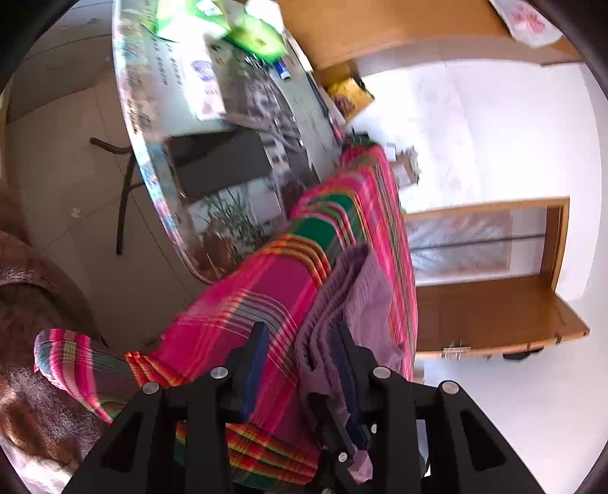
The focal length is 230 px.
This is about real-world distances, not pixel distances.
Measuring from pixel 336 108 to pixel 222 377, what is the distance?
1373 millimetres

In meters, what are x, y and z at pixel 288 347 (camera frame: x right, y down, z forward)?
(-0.008, 0.053, 0.147)

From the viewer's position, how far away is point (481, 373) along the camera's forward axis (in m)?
1.177

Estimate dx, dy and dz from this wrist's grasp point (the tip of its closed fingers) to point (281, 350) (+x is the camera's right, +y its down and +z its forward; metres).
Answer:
(-0.012, 0.018, 0.010)

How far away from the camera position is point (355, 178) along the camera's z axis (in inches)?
12.85

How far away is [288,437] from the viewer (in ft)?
0.439

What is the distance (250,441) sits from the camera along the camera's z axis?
106 millimetres

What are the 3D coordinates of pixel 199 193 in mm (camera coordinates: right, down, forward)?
(-110, -79, 226)

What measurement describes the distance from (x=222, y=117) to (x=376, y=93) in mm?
1301

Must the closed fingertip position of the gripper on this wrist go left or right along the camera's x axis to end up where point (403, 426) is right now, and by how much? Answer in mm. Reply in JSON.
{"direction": "right", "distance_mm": 30}

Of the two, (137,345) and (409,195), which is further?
(409,195)

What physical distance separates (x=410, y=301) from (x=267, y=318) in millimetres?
650

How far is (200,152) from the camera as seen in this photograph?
0.222 meters

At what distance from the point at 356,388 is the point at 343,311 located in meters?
0.096

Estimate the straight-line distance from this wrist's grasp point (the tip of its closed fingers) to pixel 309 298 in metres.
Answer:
0.044

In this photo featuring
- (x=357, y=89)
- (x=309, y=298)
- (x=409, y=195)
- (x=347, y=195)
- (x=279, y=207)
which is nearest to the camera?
(x=309, y=298)

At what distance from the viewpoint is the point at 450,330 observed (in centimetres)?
125.6

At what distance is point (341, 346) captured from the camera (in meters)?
0.101

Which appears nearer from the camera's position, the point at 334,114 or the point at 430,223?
the point at 334,114

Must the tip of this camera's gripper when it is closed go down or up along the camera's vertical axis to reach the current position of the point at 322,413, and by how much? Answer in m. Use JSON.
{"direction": "down", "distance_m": 0.062}

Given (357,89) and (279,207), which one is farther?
(357,89)

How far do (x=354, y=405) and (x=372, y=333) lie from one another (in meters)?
0.174

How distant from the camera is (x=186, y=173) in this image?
20.8 centimetres

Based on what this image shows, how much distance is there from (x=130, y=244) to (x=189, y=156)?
589 millimetres

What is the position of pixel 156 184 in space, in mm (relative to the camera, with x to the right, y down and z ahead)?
(-140, -80, 184)

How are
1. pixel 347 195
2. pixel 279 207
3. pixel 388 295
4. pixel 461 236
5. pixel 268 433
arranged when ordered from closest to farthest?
1. pixel 268 433
2. pixel 388 295
3. pixel 347 195
4. pixel 279 207
5. pixel 461 236

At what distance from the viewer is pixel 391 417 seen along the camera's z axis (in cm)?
5.6
